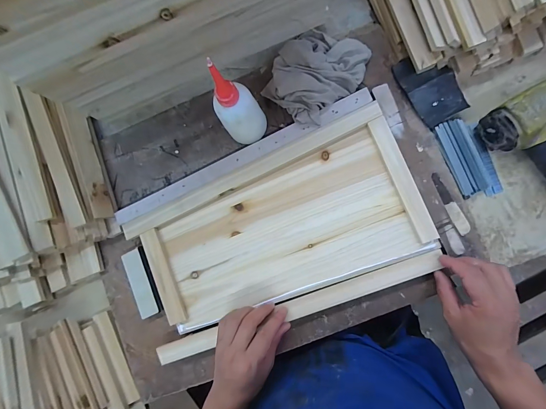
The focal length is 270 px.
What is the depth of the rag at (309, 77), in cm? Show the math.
Edges: (359, 41), (294, 121)
Actual span ≈ 16.1 cm
Span in pixels = √((359 − 294)² + (121 − 41)²) = 103 px
Distance from the camera = focal length × actual span / span in pixels = 270 × 16.1 / 103 = 42.2 cm
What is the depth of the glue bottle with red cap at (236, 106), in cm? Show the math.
Edges: (206, 59), (259, 140)
Actual span ≈ 13.6 cm
Span in pixels = √((259 − 206)² + (140 − 59)²) = 97 px
Distance from the camera = focal length × actual span / span in pixels = 270 × 13.6 / 97 = 37.9 cm
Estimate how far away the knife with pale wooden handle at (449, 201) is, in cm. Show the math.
Edges: (431, 175), (467, 233)
Actual span ≈ 10.6 cm
Span in pixels = √((467 − 431)² + (233 − 175)²) = 68 px
Distance from the camera = focal length × actual span / span in pixels = 270 × 10.6 / 68 = 42.1 cm
